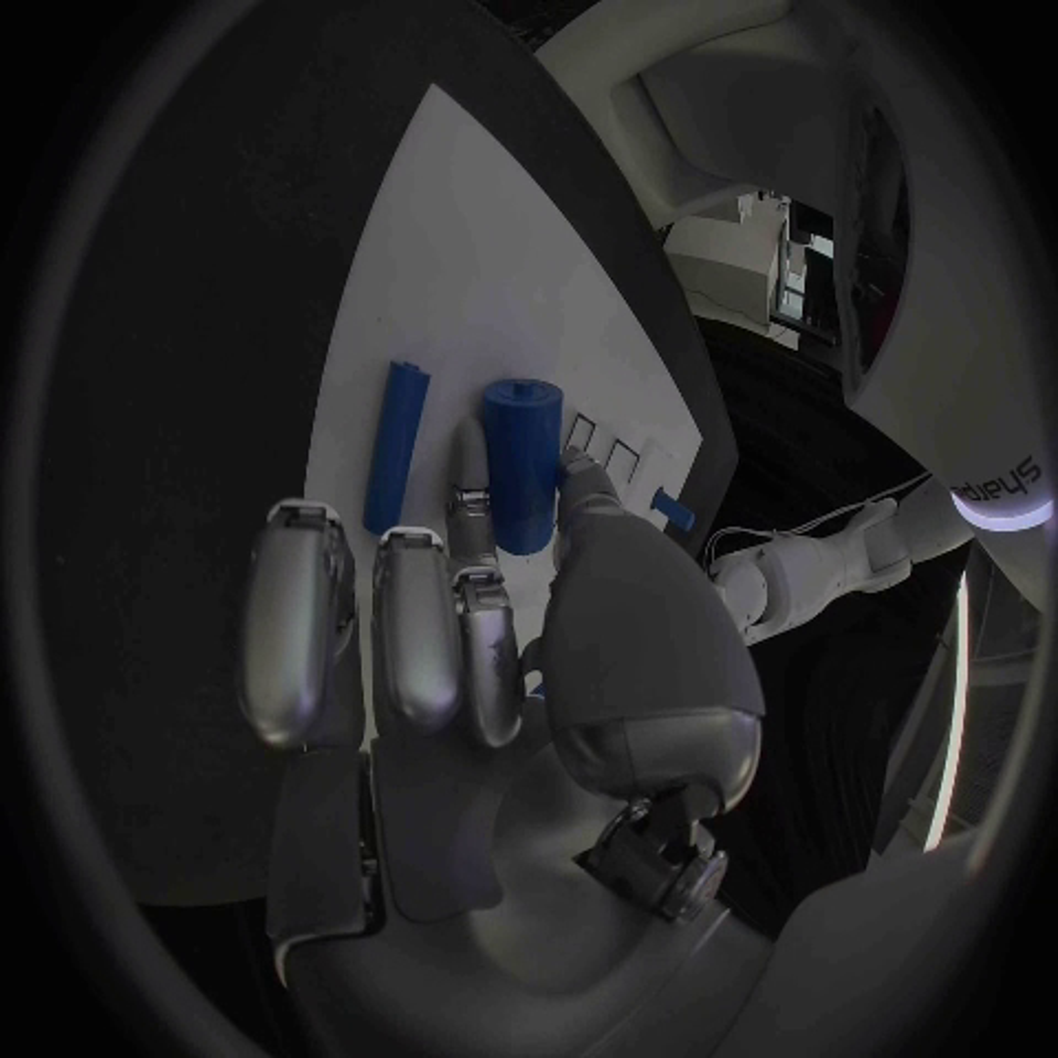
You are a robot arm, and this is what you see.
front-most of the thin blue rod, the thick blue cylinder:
the thin blue rod
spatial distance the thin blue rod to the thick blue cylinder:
0.049 m
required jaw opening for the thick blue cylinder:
0.029 m
